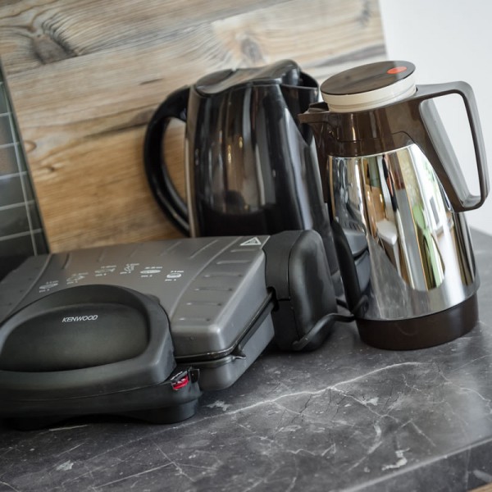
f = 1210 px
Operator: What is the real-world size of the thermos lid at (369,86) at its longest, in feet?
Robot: 0.3
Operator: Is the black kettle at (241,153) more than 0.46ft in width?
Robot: Yes.
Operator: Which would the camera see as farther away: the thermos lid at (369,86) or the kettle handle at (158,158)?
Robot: kettle handle
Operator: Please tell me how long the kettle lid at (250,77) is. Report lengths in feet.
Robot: 0.4
